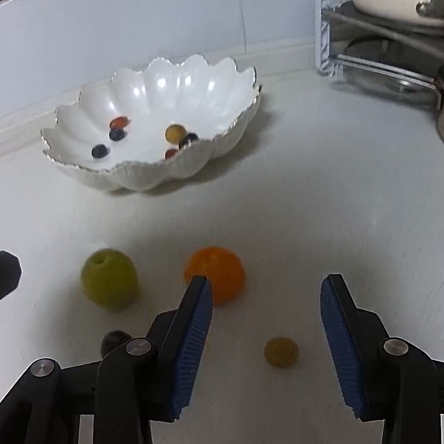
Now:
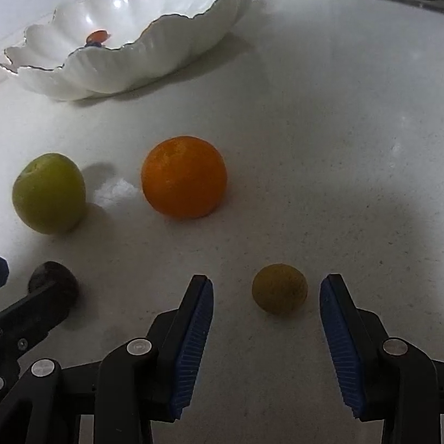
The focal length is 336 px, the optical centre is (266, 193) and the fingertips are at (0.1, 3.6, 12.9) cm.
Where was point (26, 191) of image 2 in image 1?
[97, 279]
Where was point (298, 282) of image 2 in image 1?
[295, 349]
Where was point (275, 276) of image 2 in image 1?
[279, 345]
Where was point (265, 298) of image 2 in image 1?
[272, 357]
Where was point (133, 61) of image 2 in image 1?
[166, 171]
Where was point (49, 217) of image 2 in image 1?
[112, 298]
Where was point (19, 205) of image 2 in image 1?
[87, 288]
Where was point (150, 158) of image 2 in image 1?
[191, 263]
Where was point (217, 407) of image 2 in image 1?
[229, 441]
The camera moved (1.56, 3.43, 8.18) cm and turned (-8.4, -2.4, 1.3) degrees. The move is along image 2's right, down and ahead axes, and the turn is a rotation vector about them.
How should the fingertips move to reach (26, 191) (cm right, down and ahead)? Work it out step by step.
Same point in image 1: (97, 279)
Lens distortion: too large to triangulate
Estimated depth: about 15.1 cm
Right of the camera: about -13.3 cm
Down from the camera: about -0.1 cm
From the fingertips = (right, down, depth) - fingertips = (-13.3, -0.1, 15.1) - (0.1, 3.6, 12.9) = (-13.4, -3.7, 2.2) cm
Would closing now pinch that exact spot? no
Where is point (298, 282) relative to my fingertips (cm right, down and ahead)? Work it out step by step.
Same point in image 1: (295, 349)
Lens distortion: too large to triangulate
Estimated depth: about 13.1 cm
Right of the camera = (x - centre x) * depth / focal length = (298 - 266) * 13.1 / 336 = 1.2 cm
Down from the camera = (y - centre y) * depth / focal length = (282 - 193) * 13.1 / 336 = 3.5 cm
From the fingertips = (right, down, depth) - fingertips = (1.2, 3.5, 13.1) - (0.1, 3.6, 12.9) = (1.1, -0.1, 0.2) cm
Would closing now pinch that exact spot? yes
